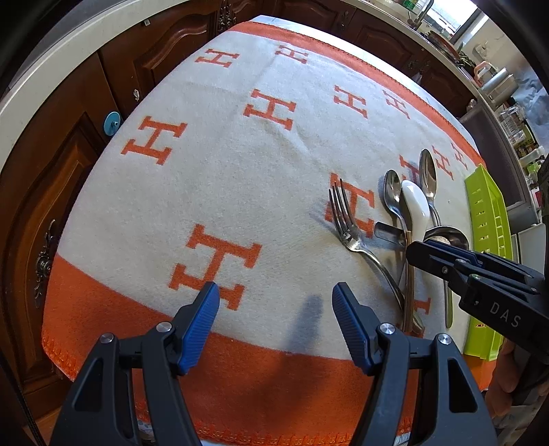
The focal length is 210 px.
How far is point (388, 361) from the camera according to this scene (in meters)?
0.056

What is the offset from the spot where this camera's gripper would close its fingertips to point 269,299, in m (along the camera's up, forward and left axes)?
(-0.008, 0.001, 0.002)

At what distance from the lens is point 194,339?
77mm

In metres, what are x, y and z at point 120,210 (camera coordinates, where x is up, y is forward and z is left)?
(0.016, 0.124, 0.110)

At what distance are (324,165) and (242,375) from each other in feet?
0.566

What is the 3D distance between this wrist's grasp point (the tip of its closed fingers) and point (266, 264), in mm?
16

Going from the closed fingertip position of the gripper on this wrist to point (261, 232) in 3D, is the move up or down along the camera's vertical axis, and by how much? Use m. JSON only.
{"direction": "up", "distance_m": 0.035}

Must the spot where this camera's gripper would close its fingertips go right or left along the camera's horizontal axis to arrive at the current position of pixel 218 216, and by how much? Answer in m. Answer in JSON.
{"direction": "left", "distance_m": 0.037}

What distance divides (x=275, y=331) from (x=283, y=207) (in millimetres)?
86

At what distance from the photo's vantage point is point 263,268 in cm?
13.6

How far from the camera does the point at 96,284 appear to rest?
0.106 m

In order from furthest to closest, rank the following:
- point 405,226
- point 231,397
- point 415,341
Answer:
1. point 405,226
2. point 231,397
3. point 415,341

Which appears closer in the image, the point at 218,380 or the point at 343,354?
the point at 218,380

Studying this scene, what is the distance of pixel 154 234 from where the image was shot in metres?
0.126

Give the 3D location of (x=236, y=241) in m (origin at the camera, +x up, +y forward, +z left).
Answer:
(-0.006, 0.137, 0.024)

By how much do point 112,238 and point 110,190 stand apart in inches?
1.55

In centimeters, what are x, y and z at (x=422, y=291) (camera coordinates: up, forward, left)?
(-5.6, 16.1, -14.4)

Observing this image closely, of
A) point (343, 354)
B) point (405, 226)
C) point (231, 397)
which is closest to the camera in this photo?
point (231, 397)

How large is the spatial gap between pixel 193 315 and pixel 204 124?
0.150 metres

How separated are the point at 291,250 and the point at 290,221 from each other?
2.2 cm

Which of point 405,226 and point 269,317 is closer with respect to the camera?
point 269,317

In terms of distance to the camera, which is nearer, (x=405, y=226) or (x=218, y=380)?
(x=218, y=380)

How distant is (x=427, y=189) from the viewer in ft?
0.609

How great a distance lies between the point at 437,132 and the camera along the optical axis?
0.263 meters

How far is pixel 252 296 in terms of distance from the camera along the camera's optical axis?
13.0 cm

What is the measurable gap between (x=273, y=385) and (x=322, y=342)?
0.045 meters

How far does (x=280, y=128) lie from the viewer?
0.563 feet
